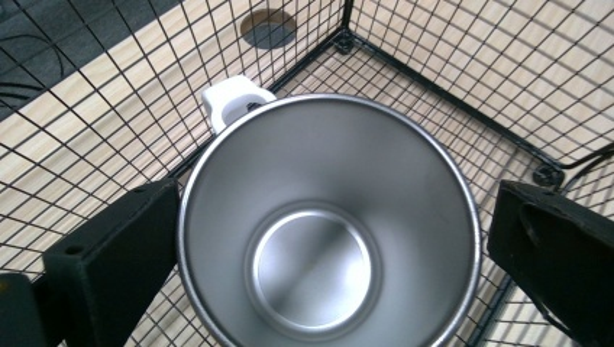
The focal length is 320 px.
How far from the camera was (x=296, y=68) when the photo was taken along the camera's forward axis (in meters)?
0.248

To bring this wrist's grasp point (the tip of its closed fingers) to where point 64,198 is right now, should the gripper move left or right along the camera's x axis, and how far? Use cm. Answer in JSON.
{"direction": "left", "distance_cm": 16.9}

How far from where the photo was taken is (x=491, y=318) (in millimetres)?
178

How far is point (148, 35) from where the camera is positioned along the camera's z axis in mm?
268

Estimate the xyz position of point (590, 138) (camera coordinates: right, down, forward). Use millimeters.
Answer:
(215, -27, 237)

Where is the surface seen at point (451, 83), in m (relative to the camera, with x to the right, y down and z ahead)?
(0.114, -0.072, 0.249)

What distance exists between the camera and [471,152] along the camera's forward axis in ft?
0.745

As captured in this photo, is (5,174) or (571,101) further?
(571,101)

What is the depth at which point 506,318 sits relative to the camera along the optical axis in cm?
18.3

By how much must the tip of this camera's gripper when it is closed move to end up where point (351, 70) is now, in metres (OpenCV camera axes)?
(0.026, -0.092, 0.142)

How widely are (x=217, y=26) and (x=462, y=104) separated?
0.212 meters

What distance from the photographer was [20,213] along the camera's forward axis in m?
0.200

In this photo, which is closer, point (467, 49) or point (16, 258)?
point (16, 258)

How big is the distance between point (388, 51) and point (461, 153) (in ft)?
0.346

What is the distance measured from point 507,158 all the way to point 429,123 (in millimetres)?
60

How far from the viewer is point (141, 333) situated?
17.4 centimetres

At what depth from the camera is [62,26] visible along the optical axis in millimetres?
1108

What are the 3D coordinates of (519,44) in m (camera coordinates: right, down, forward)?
(0.186, -0.114, 0.274)

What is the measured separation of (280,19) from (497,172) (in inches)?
8.56

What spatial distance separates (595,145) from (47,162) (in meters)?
0.398

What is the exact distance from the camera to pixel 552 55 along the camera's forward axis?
10.62 inches

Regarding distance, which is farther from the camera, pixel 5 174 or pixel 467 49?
pixel 467 49

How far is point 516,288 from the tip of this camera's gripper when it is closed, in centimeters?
15.3

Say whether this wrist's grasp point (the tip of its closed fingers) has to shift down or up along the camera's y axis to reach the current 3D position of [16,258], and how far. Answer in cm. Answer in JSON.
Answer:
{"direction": "down", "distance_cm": 4.4}

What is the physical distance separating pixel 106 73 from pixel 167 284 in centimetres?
17.9
